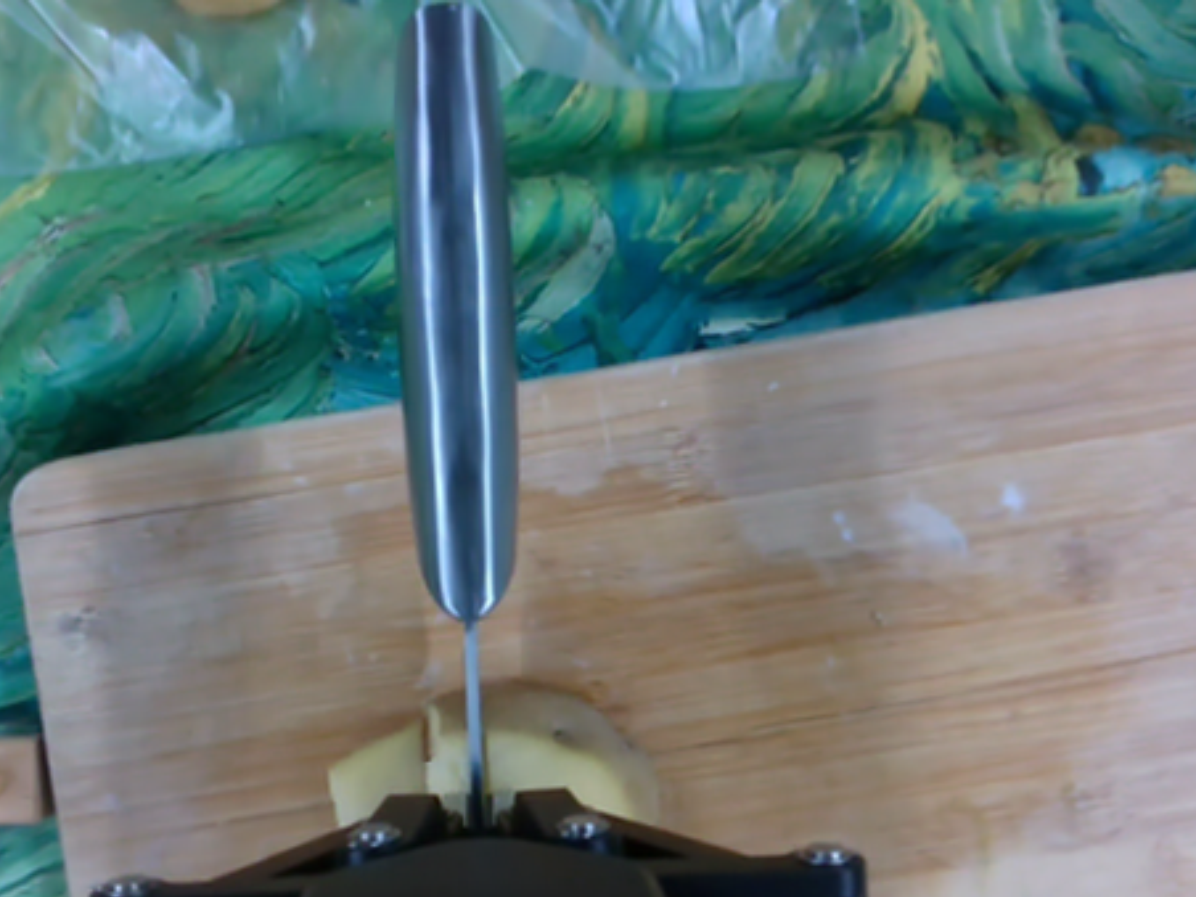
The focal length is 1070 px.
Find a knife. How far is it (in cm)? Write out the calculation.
Location: (459, 318)
Edge pixels: (405, 417), (516, 412)
Apparent size = sqrt((516 - 405)^2 + (417 - 412)^2) = 111 px
Actual size: about 1.5 cm
Distance = focal length * actual size / apparent size = 1070 * 1.5 / 111 = 14.5 cm
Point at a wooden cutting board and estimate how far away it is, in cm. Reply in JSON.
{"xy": [956, 609], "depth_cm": 27.8}
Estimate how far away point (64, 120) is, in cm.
29.7
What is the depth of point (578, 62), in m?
0.296
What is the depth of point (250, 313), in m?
0.277
